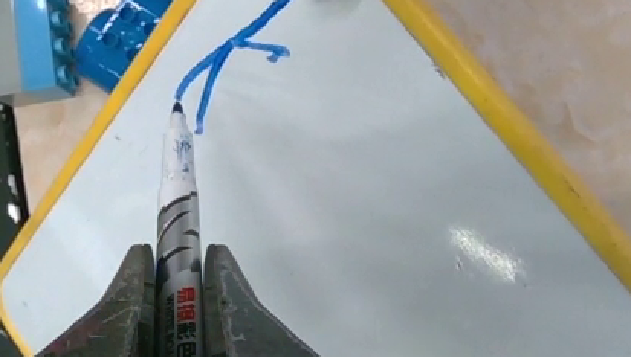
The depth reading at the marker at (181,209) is 150 mm.
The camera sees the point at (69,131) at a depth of 370 mm.
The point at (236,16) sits 185 mm from the camera.
